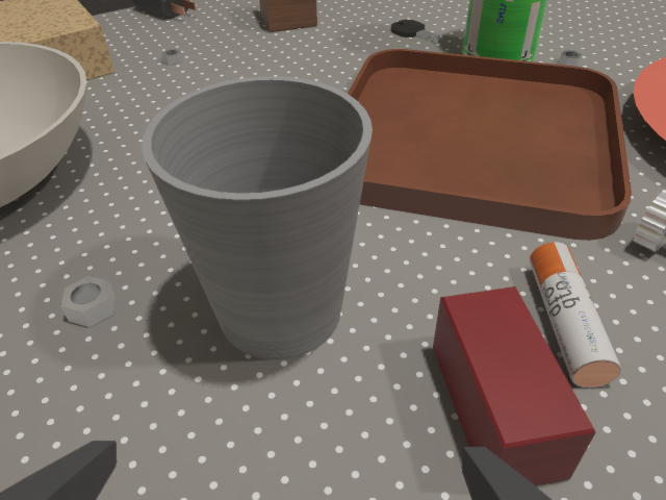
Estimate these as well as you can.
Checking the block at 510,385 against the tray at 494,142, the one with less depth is the block.
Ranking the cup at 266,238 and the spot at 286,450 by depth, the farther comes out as the spot at 286,450.
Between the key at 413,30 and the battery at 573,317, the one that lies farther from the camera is the key.
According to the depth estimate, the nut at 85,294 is 264 mm from the camera.
